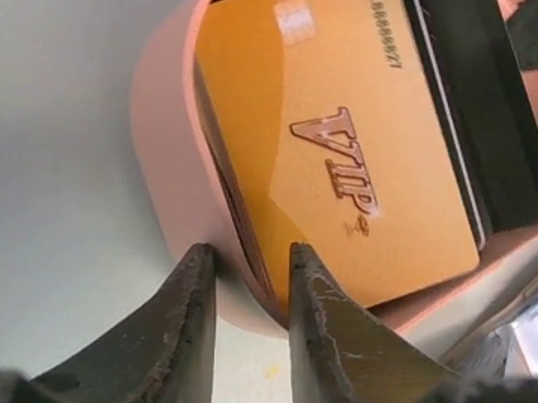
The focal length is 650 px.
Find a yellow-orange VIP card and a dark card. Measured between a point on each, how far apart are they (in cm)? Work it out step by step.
Yellow-orange VIP card: pixel (342, 152), depth ≈ 16.5 cm
Dark card: pixel (481, 75), depth ≈ 17.9 cm
Offset across the image ≈ 4.6 cm
Depth offset = 17.9 - 16.5 = 1.4 cm
Total distance = sqrt(offset across the image^2 + depth offset^2) = sqrt(4.6^2 + 1.4^2) = 4.8 cm
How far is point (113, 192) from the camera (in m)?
0.172
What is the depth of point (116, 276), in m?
0.169
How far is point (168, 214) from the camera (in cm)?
16.1
